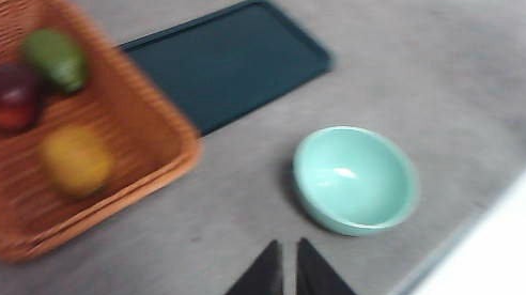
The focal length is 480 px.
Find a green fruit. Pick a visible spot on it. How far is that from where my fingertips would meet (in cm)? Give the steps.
Where the fingertips would meet: at (294, 254), depth ≈ 12.3 cm
Green fruit: at (48, 48), depth ≈ 48.8 cm
Forward = object depth − fingertip depth = 48.8 − 12.3 = 36.5 cm
Right of the fingertips ≈ -24.2 cm
Down from the fingertips ≈ -11.9 cm
Straight-line distance = √(forward² + right² + down²) = √(36.5² + (-24.2)² + (-11.9)²) = 45.4 cm
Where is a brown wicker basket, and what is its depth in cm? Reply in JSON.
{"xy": [0, 192], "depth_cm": 44.1}
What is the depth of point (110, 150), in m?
0.493
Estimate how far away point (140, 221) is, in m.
0.461
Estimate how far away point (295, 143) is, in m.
0.558
